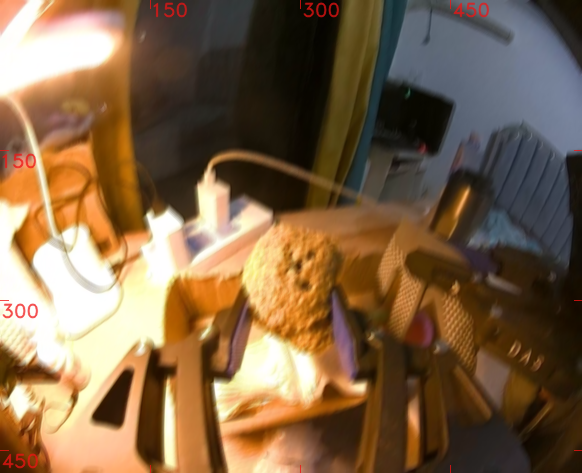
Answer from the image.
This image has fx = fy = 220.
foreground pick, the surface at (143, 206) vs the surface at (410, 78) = the surface at (143, 206)
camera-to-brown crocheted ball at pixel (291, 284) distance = 0.102 m
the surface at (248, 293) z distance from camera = 0.105 m
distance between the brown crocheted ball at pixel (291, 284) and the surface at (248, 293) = 0.022 m
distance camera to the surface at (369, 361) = 0.066 m
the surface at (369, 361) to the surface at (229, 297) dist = 0.160 m
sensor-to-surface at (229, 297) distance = 0.201 m
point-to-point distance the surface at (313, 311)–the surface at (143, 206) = 0.395 m
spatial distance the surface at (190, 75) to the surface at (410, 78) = 1.721 m
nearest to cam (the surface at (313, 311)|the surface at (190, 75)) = the surface at (313, 311)
